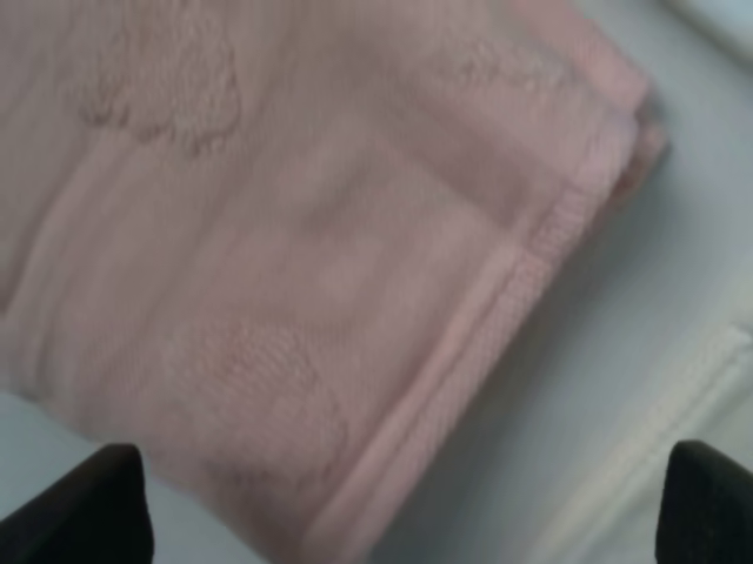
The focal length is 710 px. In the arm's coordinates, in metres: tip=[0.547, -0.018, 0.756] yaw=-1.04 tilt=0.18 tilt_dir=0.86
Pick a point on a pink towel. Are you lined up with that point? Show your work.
Pink towel: at (288, 216)
Going straight down, the gripper lands at: (402, 428)
Gap right in the image ≈ -0.024 m
Gap up in the image ≈ 0.038 m
Image right, in the arm's axes = (cos(yaw), sin(yaw)) = (cos(-1.04), sin(-1.04)) = (0.506, -0.862)
Image up, in the arm's axes = (-sin(yaw), cos(yaw)) = (0.862, 0.506)
Move = gap right · image right + gap up · image up = -0.024 · (0.506, -0.862) + 0.038 · (0.862, 0.506) = (0.021, 0.040) m
New position = tip + move = (0.547, -0.018) + (0.021, 0.040) = (0.568, 0.022) m
Distance to move = √(0.021² + 0.040²) = 0.045 m
Lined up (within 0.02 m)? 0.045 ≥ 0.02, so no
